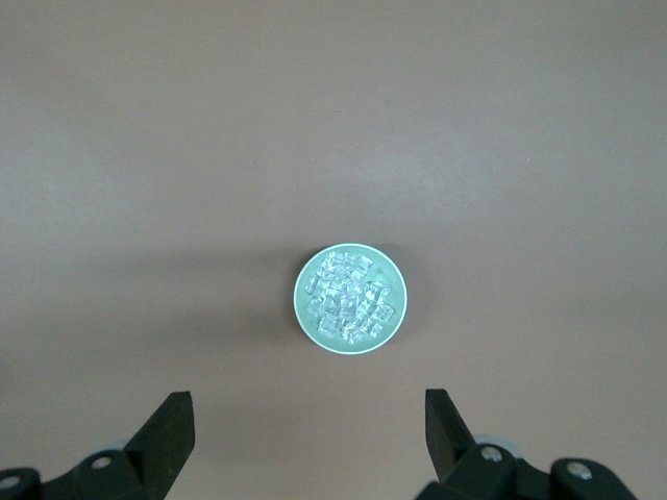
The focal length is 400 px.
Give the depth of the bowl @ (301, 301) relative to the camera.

503 mm

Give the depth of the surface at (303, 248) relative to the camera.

527 mm

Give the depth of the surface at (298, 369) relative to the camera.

544 mm

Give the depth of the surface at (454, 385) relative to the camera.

543 mm

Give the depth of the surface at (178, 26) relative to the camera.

501 mm

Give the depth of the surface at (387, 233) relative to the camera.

524 mm

